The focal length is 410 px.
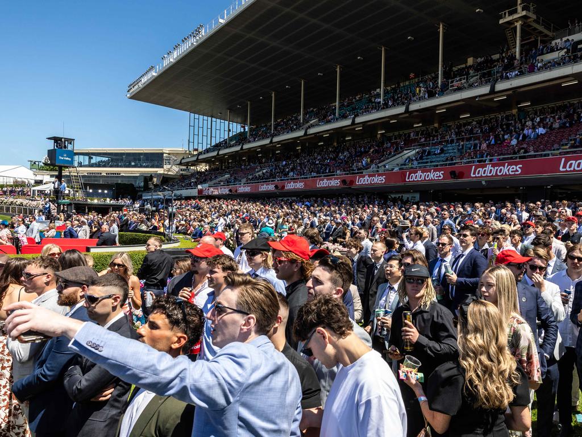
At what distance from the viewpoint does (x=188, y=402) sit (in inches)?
57.9

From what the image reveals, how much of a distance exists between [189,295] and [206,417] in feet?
9.46

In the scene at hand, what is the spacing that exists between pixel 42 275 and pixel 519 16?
29.3 meters

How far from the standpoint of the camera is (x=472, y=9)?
26812 millimetres

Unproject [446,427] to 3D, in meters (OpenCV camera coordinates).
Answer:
(0.88, 1.18, 2.32)

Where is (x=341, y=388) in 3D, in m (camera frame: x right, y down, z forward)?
(0.24, 0.82, 1.99)

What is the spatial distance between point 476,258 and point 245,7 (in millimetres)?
28983

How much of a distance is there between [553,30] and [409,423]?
33.9 meters

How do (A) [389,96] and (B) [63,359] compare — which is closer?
(B) [63,359]

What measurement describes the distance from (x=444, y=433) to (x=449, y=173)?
78.9 ft

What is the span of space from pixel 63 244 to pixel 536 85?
85.1 ft

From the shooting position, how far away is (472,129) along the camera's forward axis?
29.0m

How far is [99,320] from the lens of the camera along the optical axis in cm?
286

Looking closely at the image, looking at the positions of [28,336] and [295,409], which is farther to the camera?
[295,409]

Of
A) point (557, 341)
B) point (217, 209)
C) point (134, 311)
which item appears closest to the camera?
point (557, 341)

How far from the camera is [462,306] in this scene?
3.18 m

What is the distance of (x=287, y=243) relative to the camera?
13.8 ft

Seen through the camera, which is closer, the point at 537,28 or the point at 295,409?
the point at 295,409

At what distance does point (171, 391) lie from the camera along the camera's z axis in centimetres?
144

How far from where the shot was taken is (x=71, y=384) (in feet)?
8.19

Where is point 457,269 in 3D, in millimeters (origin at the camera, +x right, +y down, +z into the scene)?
(2389, 728, 5895)

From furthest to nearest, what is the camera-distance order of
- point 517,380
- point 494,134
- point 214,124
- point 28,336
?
point 214,124
point 494,134
point 517,380
point 28,336

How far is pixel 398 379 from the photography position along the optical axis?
353 cm
